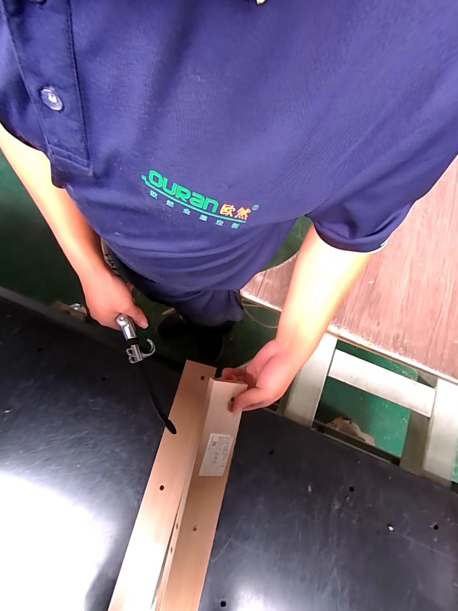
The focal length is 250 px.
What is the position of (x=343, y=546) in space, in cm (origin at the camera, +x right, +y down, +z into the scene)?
(19.0, 39.7, 40.8)

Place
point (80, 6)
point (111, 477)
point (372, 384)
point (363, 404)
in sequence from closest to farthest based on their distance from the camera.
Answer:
point (80, 6)
point (111, 477)
point (372, 384)
point (363, 404)

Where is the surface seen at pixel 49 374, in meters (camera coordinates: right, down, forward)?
(-0.329, 0.127, 0.453)

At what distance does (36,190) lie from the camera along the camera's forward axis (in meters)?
0.34

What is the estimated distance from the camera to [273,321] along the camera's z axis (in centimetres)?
112.9

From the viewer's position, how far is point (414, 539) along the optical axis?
41.5 centimetres

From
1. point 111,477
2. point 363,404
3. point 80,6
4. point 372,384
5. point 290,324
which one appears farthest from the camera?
point 363,404

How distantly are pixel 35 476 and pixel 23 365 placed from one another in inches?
7.43

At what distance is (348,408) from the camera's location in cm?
116.8

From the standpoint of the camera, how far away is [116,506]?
0.41 meters

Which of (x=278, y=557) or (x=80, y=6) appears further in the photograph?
(x=278, y=557)

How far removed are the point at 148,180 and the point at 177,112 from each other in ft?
0.18

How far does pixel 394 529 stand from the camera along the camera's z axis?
0.42 metres

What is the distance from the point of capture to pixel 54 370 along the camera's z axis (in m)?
0.46

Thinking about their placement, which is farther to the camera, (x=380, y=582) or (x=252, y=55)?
(x=380, y=582)

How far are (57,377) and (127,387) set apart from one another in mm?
125

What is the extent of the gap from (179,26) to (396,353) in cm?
56.3

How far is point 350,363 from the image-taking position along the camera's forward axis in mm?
507

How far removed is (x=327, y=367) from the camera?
0.51 m

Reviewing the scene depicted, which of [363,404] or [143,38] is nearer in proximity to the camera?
[143,38]

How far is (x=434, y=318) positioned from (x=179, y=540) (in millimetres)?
599

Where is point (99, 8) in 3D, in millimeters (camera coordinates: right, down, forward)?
(-61, -140, 117)

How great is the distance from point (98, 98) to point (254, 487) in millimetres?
526
